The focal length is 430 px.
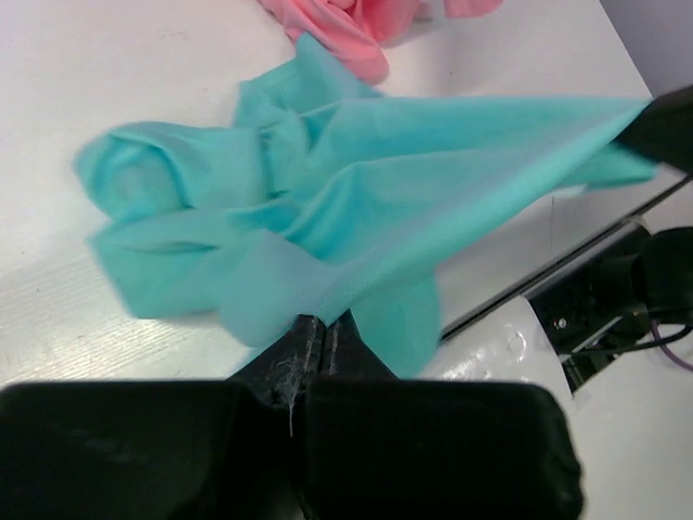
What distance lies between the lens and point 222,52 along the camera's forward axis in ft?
1.406

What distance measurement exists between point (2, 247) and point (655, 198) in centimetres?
72.1

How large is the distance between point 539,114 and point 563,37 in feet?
1.484

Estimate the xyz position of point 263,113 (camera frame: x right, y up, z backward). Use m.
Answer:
(-0.079, 0.144, -0.404)

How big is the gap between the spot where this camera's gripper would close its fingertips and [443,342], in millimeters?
308

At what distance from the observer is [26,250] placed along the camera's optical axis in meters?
0.353

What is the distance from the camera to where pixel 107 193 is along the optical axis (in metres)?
0.360

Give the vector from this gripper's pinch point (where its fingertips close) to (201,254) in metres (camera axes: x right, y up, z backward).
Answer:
(-0.114, 0.025, -0.203)

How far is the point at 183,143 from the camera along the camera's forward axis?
0.364 m

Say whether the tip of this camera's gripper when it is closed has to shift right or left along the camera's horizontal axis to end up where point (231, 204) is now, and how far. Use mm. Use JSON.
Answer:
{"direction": "left", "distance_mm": 92}

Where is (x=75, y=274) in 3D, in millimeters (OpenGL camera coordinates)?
(-231, -9, -359)

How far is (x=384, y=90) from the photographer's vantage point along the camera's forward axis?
1.541 ft

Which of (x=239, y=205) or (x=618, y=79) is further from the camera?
(x=618, y=79)

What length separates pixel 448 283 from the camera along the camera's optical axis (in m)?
0.449

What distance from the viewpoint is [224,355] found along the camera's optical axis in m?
0.380

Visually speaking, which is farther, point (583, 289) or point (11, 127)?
point (583, 289)

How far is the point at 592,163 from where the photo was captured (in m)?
0.198

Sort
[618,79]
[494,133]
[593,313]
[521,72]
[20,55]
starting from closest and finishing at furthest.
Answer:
[494,133], [20,55], [593,313], [521,72], [618,79]

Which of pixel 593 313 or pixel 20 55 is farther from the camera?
pixel 593 313

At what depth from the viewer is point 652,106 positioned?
18.0 centimetres

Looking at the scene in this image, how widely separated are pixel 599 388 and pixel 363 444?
547mm

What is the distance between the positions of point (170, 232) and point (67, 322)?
117 millimetres

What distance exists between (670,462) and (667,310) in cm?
22.7

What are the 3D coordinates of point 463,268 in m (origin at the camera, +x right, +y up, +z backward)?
(0.126, -0.004, -0.457)

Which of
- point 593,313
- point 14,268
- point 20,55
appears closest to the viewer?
point 14,268

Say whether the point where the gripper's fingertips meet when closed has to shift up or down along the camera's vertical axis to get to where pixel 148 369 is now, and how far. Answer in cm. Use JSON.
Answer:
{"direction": "down", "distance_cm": 7.4}

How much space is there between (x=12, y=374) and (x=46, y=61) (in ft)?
0.907
